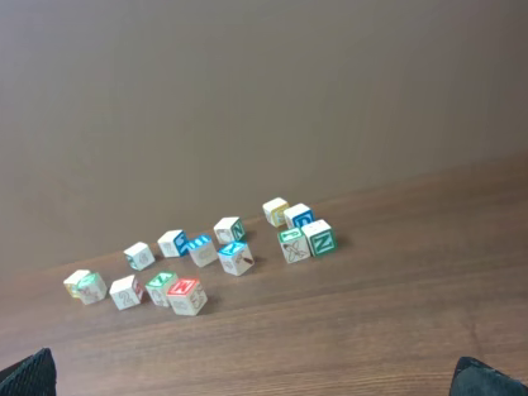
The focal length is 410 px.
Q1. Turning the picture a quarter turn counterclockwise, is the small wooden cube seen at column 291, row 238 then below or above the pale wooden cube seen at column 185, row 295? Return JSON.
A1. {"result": "above"}

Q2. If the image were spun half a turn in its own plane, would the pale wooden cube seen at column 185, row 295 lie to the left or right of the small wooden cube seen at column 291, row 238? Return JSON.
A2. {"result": "right"}

